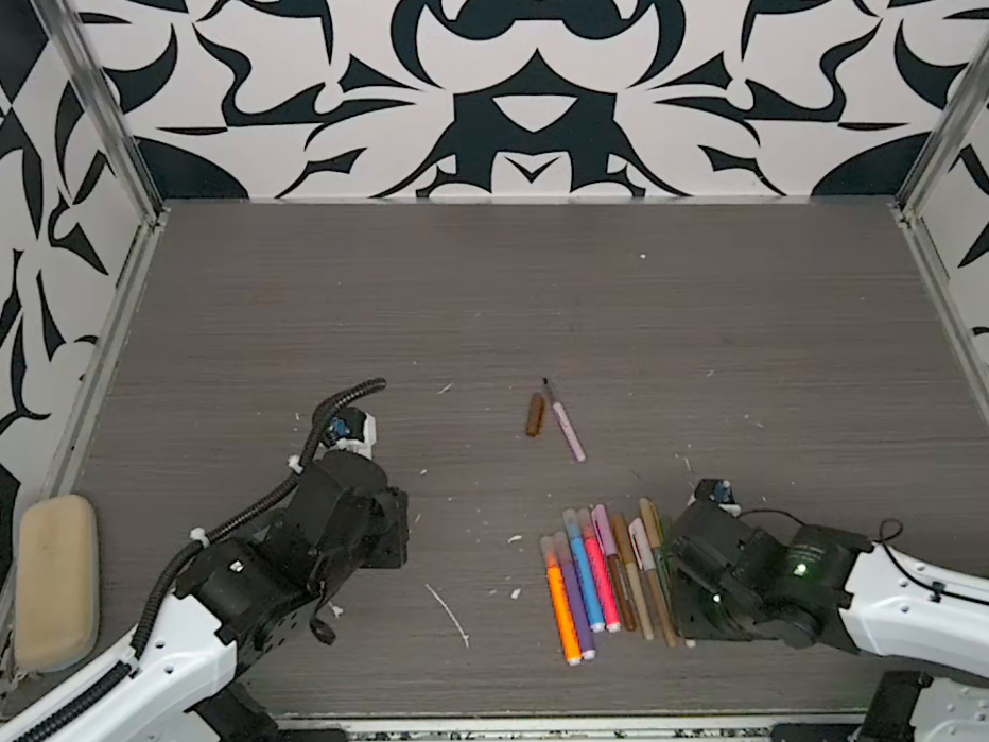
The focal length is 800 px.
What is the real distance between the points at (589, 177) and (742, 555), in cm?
71.0
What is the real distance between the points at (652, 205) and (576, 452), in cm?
47.7
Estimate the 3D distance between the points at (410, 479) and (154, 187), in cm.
65.0
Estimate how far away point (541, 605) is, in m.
0.852
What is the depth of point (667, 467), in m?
0.956
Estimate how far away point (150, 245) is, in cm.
123.5
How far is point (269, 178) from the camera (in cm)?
124.7
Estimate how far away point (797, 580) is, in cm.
59.8
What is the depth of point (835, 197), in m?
1.270
